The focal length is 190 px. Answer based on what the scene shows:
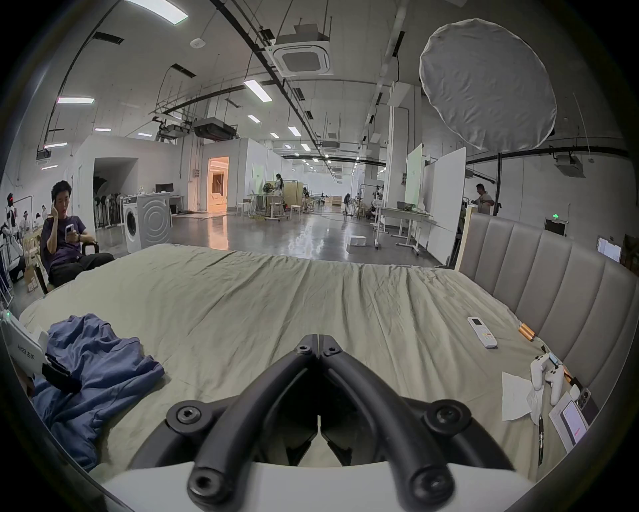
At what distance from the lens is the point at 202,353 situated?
1.027 ft

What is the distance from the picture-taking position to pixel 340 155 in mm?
7103

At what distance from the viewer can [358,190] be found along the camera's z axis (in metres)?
6.895

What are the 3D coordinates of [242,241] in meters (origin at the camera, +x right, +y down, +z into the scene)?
(-1.412, -0.264, 3.244)

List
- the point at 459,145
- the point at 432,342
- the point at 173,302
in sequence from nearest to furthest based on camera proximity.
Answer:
the point at 432,342, the point at 173,302, the point at 459,145

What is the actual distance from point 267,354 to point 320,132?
28.815 ft

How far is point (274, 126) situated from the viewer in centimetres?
645.1

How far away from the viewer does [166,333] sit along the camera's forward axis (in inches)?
13.04

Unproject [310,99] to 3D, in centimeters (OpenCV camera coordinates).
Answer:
(-35.6, -590.3, 552.0)

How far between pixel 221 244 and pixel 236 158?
495.7 cm

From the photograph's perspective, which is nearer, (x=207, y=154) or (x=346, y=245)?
(x=346, y=245)

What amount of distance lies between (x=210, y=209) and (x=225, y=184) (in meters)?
1.161

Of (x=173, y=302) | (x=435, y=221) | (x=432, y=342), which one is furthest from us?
(x=435, y=221)

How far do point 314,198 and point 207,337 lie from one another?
7117 mm

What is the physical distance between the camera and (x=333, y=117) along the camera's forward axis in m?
6.372

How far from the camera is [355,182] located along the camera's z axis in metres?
6.887

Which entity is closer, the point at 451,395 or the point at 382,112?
the point at 451,395

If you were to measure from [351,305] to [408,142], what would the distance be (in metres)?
6.275

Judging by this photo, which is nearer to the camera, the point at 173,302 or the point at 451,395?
the point at 451,395

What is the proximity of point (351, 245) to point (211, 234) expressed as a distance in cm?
293.0

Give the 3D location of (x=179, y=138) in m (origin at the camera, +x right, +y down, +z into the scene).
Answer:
(-5.558, -4.662, 5.165)

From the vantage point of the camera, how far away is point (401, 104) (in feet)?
14.611

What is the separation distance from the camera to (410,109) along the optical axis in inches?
175.71
